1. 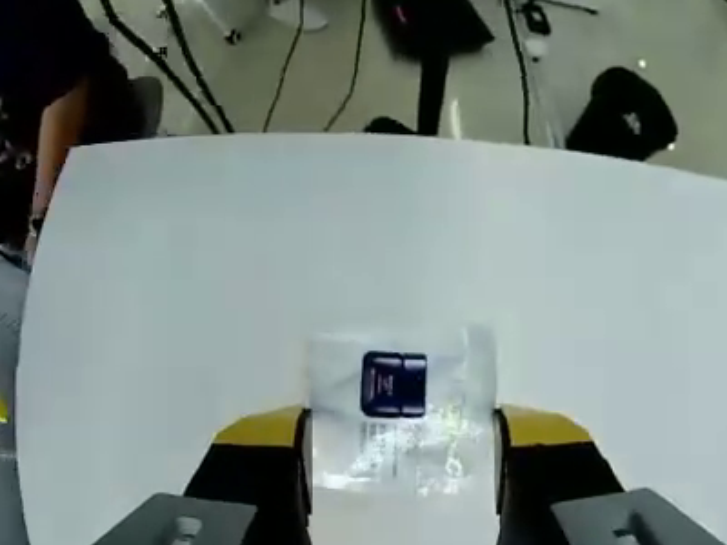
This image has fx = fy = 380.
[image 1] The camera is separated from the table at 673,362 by 17cm.
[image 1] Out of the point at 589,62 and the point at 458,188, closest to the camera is the point at 458,188.
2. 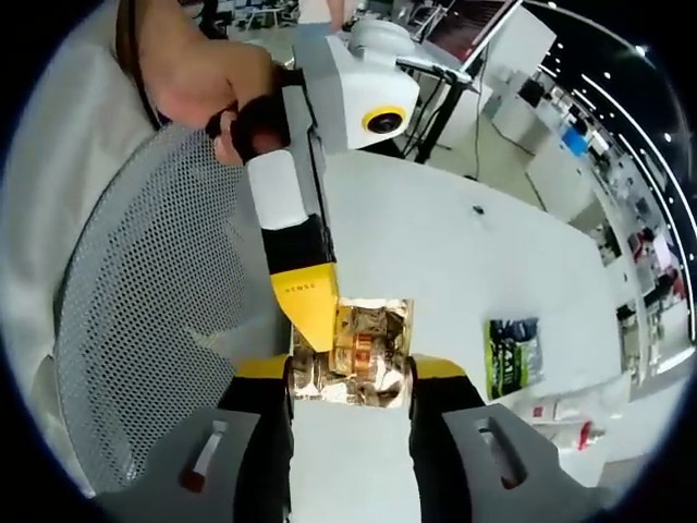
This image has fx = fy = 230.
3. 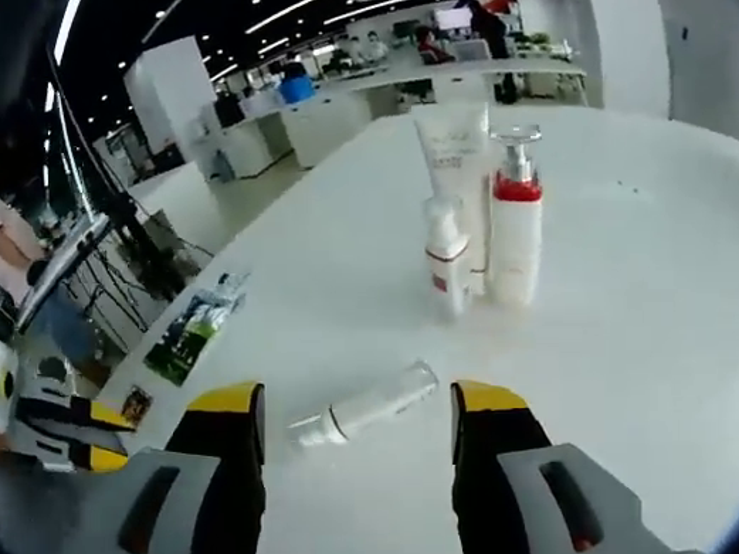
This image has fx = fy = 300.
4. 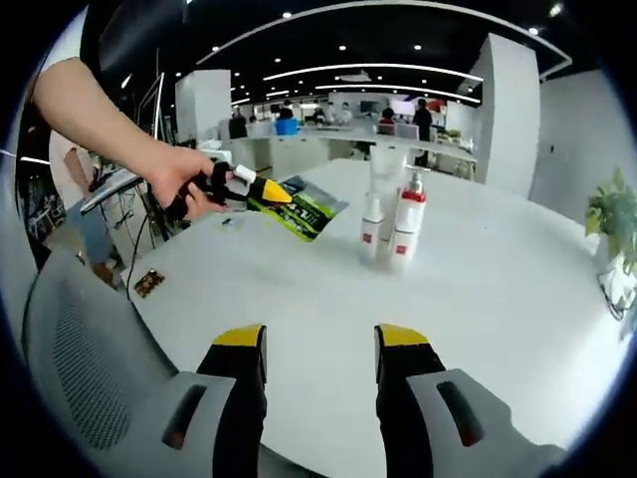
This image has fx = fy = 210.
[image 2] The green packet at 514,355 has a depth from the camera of 26cm.
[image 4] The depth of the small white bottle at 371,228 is 31cm.
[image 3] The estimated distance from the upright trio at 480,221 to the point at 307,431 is 22cm.
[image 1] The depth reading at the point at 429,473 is 11cm.
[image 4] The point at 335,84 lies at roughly 484cm from the camera.
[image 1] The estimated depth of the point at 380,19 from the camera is 123cm.
